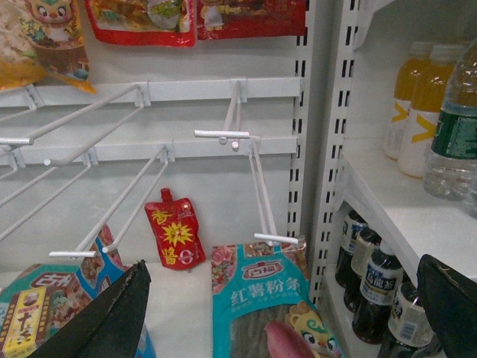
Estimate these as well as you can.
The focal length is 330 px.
How far away along the pointing direction is the teal noodle packet at (274, 345) from the gripper fingertips? Measure in metres. Just the number.
0.223
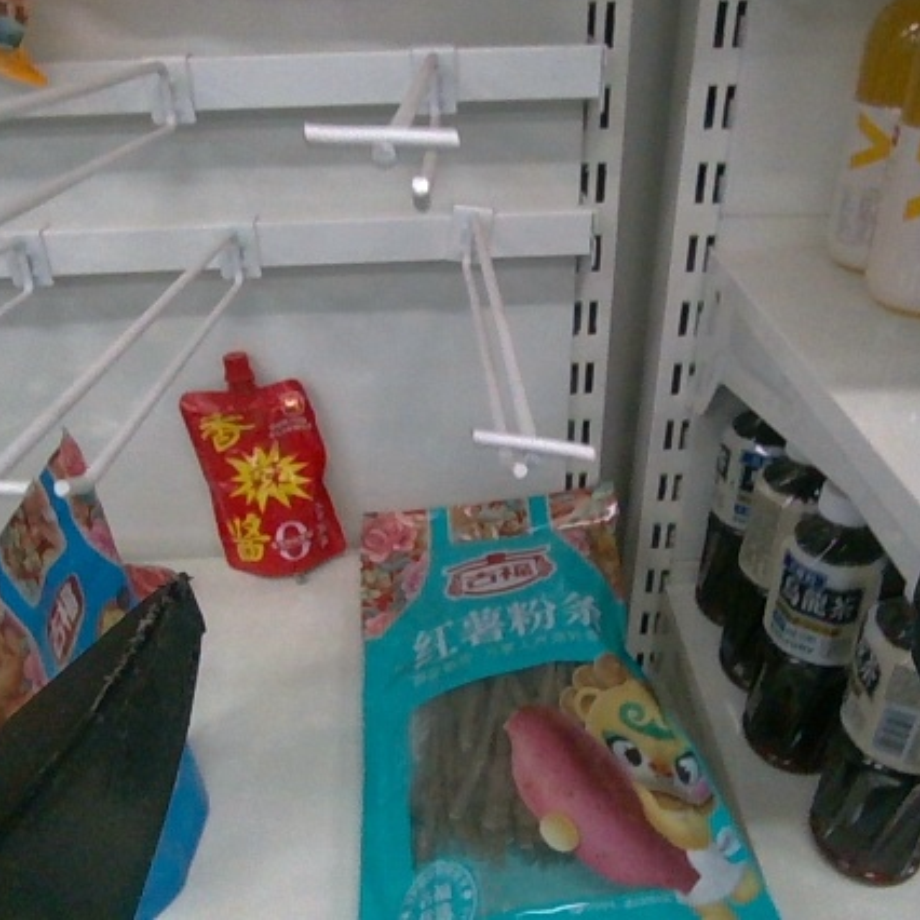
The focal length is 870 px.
How far away along the pointing direction is the teal noodle packet at (532, 789) from the gripper fingertips? Measure in metres. Just the number.
0.213
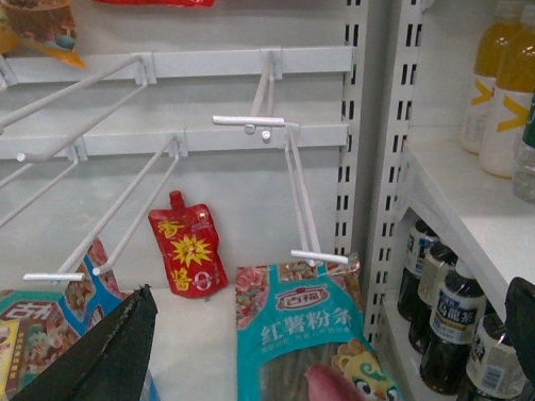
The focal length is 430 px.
How far away along the pointing direction is the teal noodle packet at (316, 396) from the gripper fingertips? Measure in metres. Just the number.
0.223
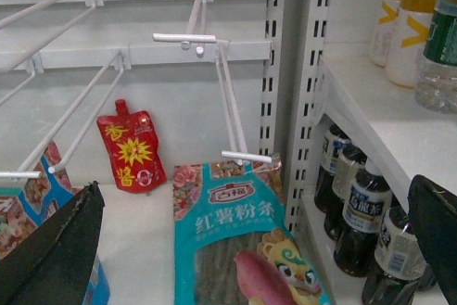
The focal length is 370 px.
How far away along the pointing direction is the teal noodle packet at (245, 278) from the gripper fingertips? Measure in metres. Just the number.
0.223
